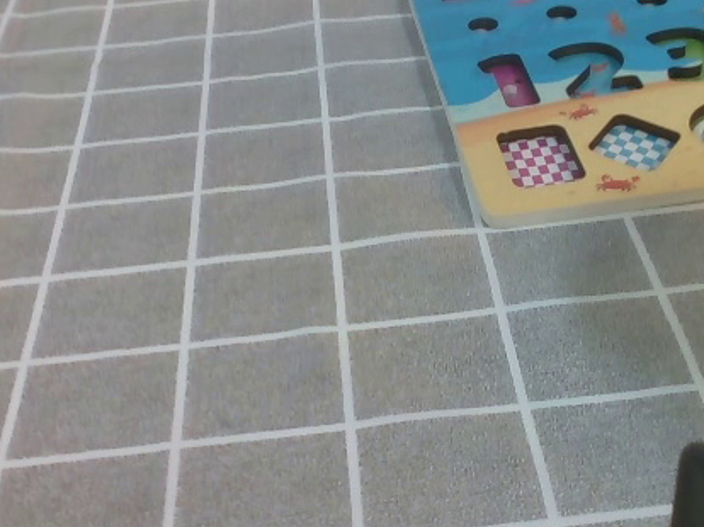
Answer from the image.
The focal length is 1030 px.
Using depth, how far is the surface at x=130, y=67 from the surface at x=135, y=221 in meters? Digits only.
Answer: 0.126
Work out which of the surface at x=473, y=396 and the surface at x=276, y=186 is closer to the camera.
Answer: surface at x=473, y=396
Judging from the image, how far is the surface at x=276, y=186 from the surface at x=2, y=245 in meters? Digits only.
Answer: 0.105
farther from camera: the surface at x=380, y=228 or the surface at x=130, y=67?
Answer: surface at x=130, y=67
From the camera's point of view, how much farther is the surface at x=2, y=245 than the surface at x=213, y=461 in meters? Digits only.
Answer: 0.094
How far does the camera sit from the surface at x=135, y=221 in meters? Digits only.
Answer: 0.396
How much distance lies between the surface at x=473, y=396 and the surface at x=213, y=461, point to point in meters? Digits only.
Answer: 0.078
